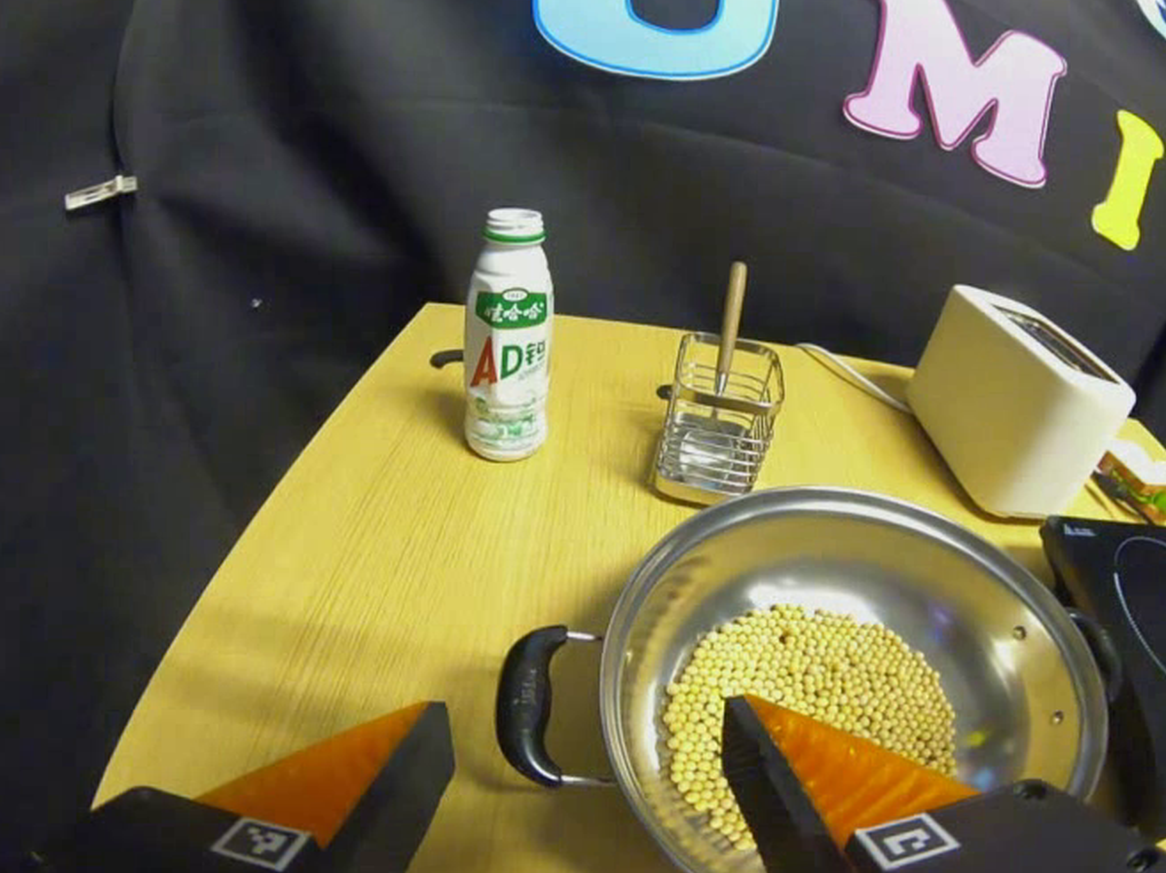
Operator: Between the white toaster seen at (1017, 398) and the white plastic bottle seen at (512, 295), how far is it in cm? Roughly is fine.
Robot: 43 cm.
Operator: Guess how far the white plastic bottle is from the lens. Report lengths in cm. Roughly is fine.
Robot: 35 cm.
Operator: need width of the white plastic bottle
Report lengths in cm. Roughly is fine.
Robot: 6 cm.
Operator: How much distance separates the camera from the white toaster in cm? Roughly is fine.
Robot: 38 cm.
